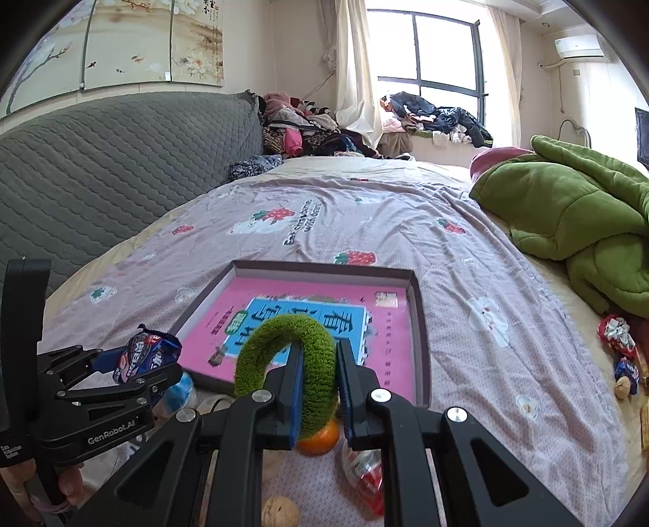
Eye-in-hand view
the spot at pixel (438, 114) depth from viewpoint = 214.2 centimetres
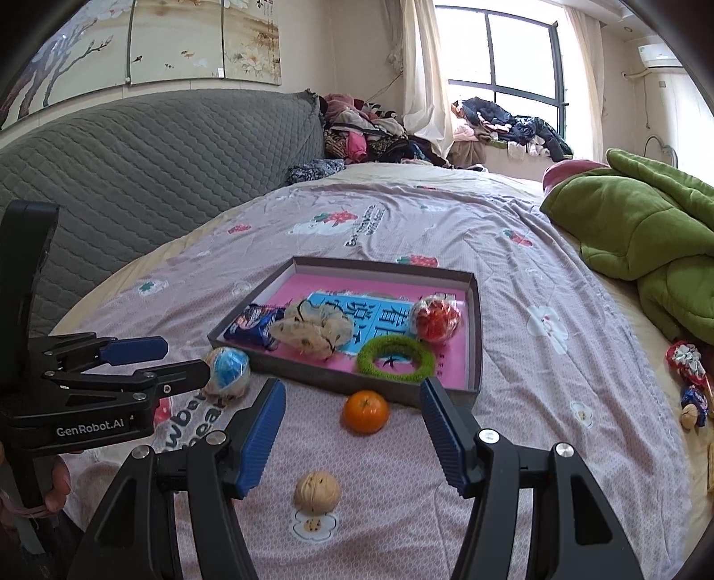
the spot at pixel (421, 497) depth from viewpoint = 16.8 centimetres
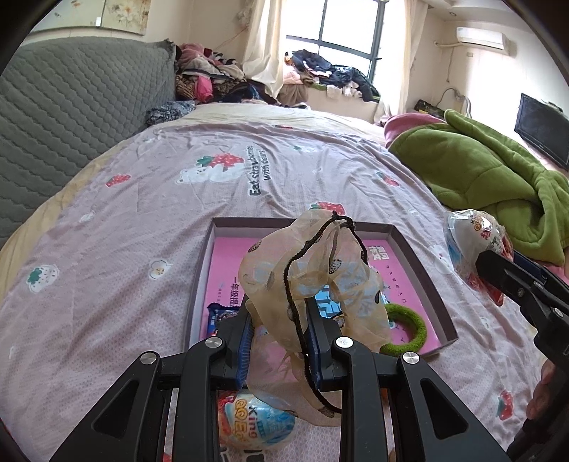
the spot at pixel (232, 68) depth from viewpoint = 148.2 centimetres
